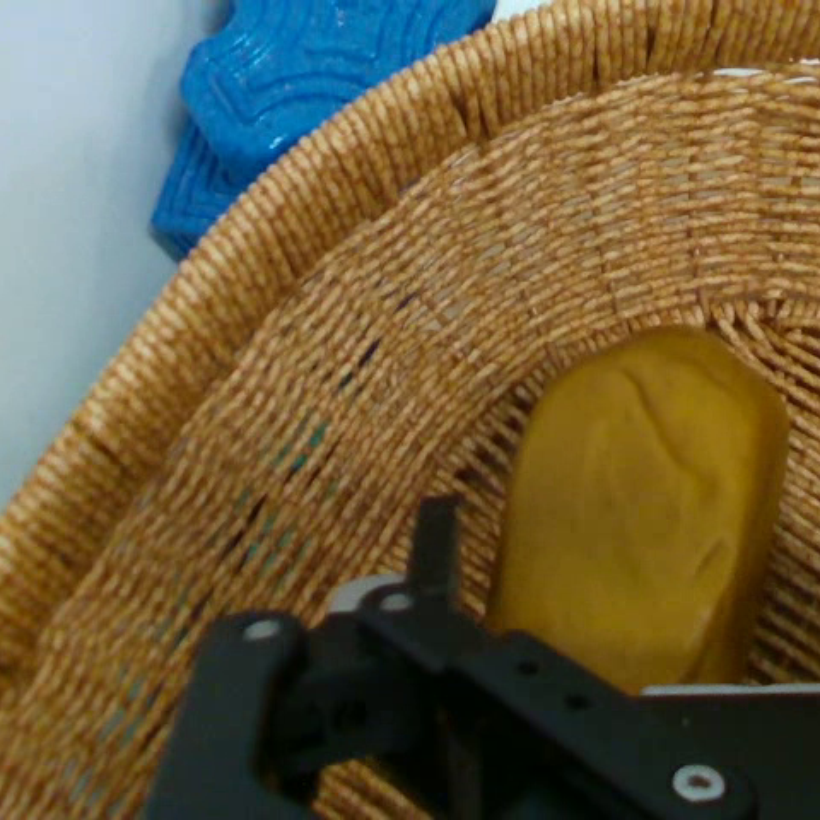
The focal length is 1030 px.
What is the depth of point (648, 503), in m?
0.186
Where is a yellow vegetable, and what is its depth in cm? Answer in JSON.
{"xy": [648, 504], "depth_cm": 18.6}
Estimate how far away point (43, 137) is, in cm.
36.3
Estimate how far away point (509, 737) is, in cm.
11.2
